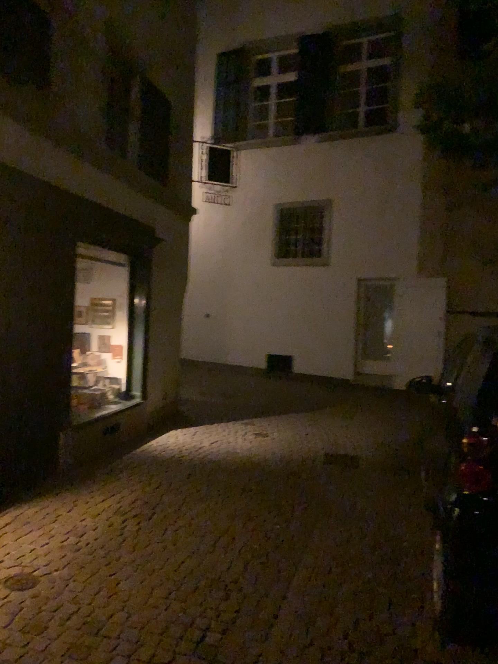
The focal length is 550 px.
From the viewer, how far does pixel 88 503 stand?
4094 millimetres

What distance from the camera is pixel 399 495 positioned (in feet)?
15.1

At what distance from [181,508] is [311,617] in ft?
5.19

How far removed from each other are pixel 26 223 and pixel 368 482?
3547 mm

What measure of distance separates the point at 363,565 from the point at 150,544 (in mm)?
1338

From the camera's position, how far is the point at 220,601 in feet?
9.57

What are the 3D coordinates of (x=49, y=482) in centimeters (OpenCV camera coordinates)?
(-159, 126, 442)

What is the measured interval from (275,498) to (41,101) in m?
3.56

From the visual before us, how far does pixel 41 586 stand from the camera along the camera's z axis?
2.92m

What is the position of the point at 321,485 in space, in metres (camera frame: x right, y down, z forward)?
(0.65, 1.40, 4.85)

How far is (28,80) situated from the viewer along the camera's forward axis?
160 inches

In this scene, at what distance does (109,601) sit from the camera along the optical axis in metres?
2.83

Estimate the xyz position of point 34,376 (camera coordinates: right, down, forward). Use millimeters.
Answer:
(-1669, 400, 4309)

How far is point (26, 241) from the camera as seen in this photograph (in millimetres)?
4078

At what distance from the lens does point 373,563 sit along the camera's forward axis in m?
3.46

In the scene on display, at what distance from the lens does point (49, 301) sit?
4551 mm
